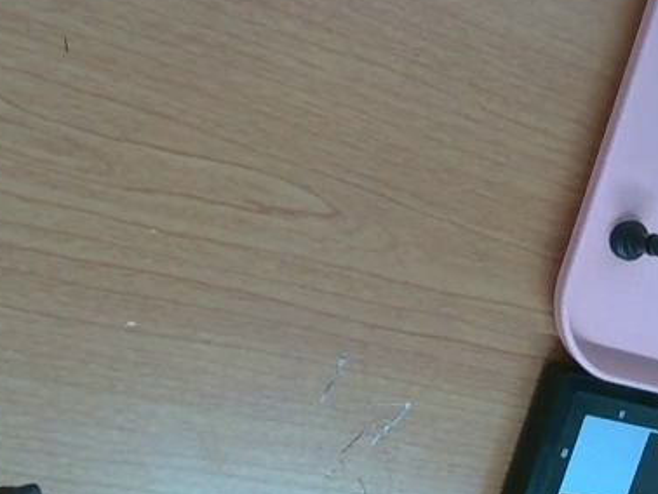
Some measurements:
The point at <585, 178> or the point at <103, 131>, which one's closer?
The point at <103, 131>.

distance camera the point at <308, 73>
Looks like 22.8 cm.

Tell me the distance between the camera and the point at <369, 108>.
23.4 cm from the camera.

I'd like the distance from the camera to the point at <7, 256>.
Maybe 21.2 cm.

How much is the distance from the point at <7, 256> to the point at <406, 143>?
They're about 13.4 cm apart.

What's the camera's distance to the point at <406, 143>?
23.9 cm.

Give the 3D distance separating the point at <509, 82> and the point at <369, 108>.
My estimate is 5.3 cm.

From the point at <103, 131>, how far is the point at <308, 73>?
Close to 6.8 cm.

